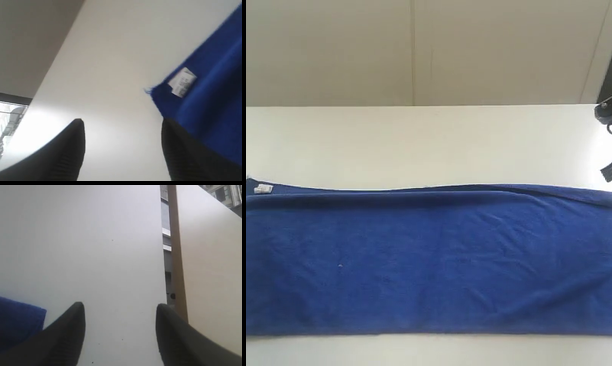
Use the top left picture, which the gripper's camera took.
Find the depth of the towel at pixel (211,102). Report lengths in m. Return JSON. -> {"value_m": 0.17}
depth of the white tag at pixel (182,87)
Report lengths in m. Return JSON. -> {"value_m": 0.19}
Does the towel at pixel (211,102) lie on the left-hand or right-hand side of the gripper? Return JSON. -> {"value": "right"}
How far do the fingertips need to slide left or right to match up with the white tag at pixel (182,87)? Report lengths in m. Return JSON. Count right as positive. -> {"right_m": 0.06}
